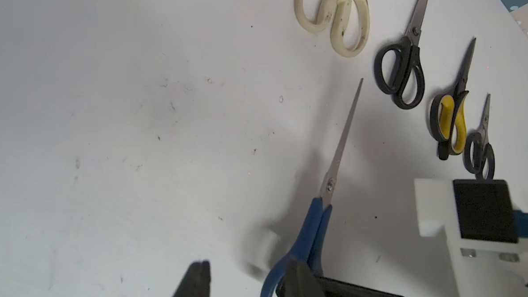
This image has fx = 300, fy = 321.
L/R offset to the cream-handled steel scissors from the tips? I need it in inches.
right 3.3

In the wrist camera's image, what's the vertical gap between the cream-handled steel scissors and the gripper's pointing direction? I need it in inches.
up 1.5

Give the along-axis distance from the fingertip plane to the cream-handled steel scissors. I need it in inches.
9.3

